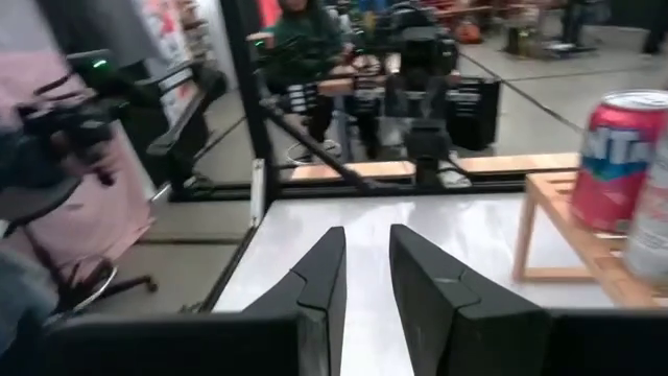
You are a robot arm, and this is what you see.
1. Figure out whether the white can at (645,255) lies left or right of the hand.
Right.
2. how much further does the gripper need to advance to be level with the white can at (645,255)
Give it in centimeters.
12.8 cm.
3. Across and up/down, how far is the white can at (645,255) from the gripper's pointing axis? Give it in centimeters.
Right by 22.8 cm, down by 8.3 cm.
